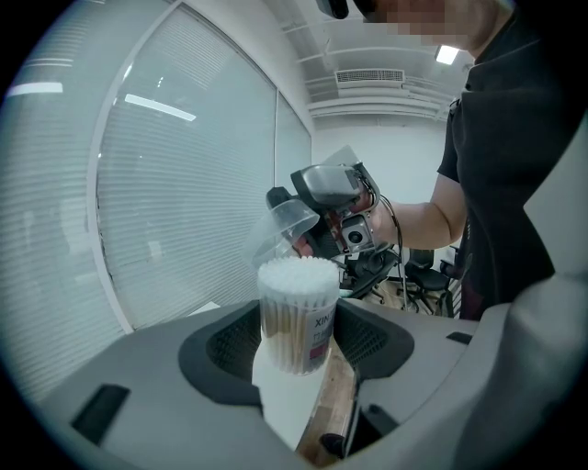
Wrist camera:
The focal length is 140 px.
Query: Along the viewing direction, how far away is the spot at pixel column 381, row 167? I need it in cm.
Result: ~171.5 centimetres
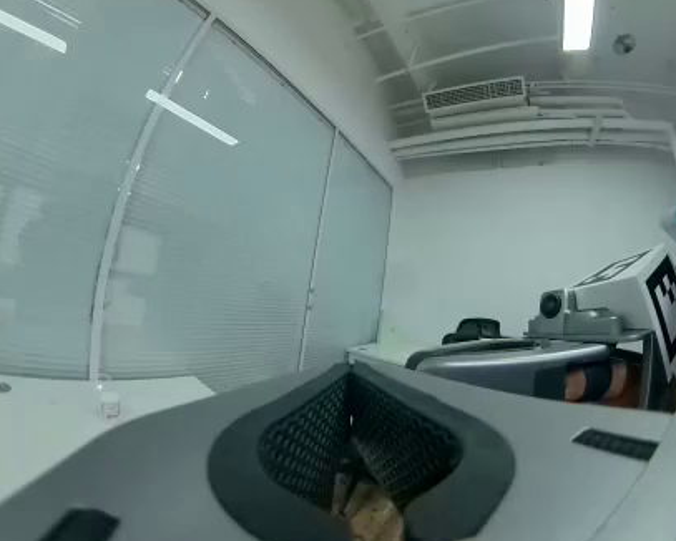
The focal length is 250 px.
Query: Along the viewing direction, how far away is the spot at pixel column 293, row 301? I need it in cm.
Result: ~140.9 centimetres
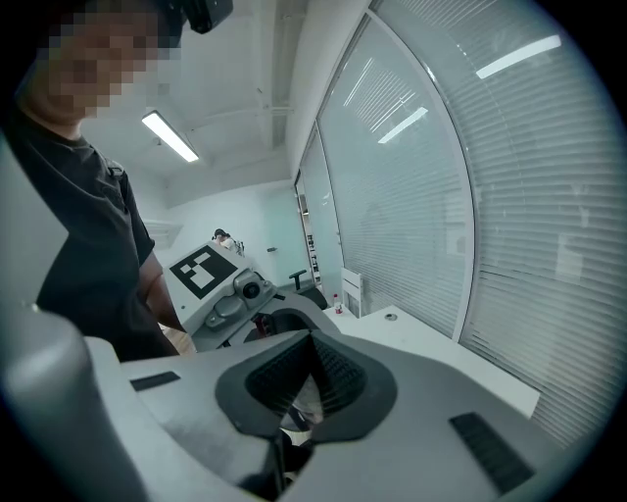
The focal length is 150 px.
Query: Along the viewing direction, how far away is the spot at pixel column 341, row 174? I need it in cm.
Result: ~102.8 centimetres
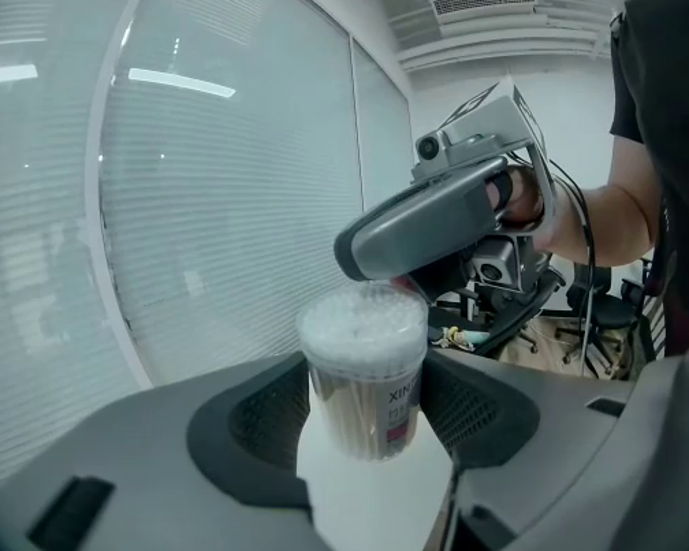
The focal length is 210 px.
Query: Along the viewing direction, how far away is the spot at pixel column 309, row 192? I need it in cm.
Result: ~75.7 centimetres
